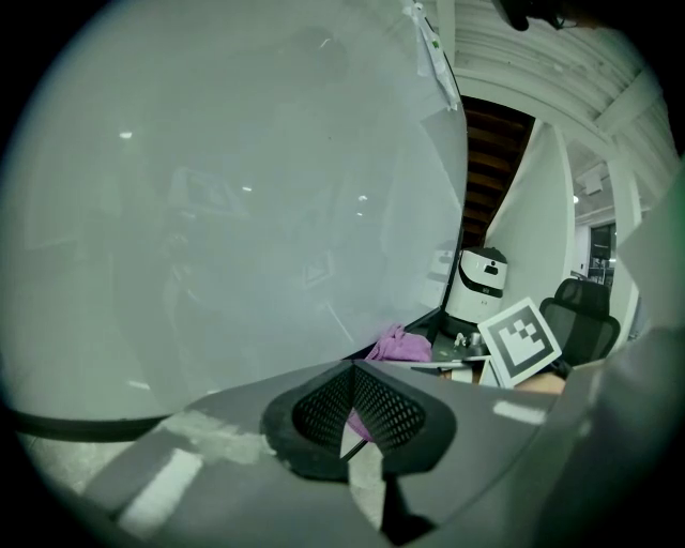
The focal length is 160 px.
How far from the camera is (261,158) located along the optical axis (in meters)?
0.127

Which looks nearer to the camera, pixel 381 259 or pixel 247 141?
pixel 247 141

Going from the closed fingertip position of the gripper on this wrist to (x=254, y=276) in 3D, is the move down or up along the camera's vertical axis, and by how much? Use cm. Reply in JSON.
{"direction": "up", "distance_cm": 5.6}

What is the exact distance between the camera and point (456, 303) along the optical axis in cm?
157.1

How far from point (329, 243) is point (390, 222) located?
0.130m

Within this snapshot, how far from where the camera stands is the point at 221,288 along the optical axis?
0.442ft

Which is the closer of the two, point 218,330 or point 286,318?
point 218,330

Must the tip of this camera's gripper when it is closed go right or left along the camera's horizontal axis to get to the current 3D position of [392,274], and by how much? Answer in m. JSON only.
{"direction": "right", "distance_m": 0.080}

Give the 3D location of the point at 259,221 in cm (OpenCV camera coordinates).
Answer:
(-8.7, -5.8, 14.4)

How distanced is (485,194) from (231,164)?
2703mm

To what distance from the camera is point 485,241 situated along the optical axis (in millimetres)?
2104

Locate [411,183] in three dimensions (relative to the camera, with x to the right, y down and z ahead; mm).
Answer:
(126, -191, 283)

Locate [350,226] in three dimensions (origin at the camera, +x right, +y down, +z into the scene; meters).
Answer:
(0.004, -0.074, 0.220)

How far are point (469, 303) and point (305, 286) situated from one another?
1.862 m

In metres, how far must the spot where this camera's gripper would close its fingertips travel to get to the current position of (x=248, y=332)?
0.131

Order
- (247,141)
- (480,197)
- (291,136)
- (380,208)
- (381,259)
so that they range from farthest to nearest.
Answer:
(480,197), (381,259), (380,208), (291,136), (247,141)

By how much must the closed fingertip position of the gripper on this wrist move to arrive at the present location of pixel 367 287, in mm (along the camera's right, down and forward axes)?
(26, -39, 166)

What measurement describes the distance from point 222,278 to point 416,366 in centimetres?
22.3

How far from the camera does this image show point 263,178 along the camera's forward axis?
134 millimetres

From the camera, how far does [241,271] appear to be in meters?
0.145

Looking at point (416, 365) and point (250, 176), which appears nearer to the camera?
point (250, 176)

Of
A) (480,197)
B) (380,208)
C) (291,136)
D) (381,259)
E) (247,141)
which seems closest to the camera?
(247,141)

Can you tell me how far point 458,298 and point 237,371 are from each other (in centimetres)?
193.5

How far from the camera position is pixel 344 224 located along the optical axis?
0.211 m

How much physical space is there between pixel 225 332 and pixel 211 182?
0.148m

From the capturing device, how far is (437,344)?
1399 millimetres

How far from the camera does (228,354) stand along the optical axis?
150 mm
